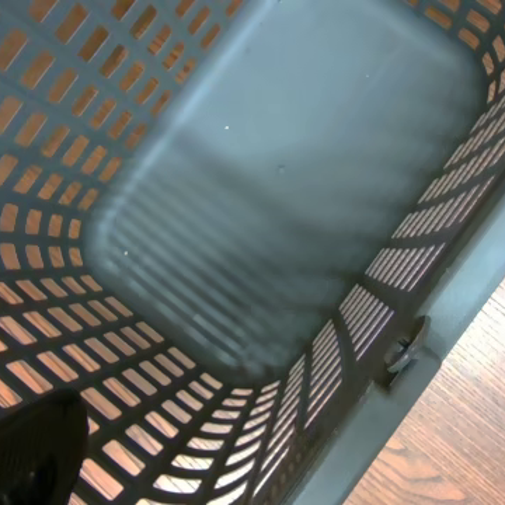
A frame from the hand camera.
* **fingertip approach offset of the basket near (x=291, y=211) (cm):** 31.5
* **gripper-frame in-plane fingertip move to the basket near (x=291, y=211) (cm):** left: 2.7 / down: 7.4
